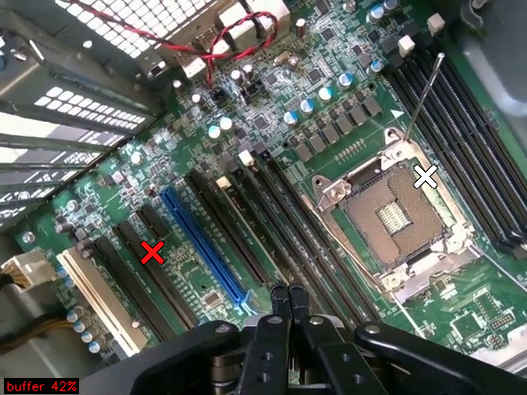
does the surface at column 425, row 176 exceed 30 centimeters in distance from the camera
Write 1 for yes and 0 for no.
0
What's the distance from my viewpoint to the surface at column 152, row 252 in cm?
22.8 centimeters
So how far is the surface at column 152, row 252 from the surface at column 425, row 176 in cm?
19.2 centimeters
